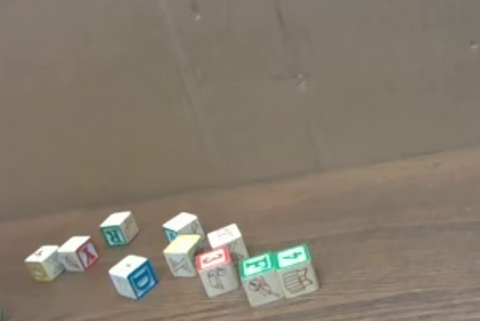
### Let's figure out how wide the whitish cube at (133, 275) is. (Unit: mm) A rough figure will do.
41

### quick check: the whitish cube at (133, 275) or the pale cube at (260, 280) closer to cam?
pale cube

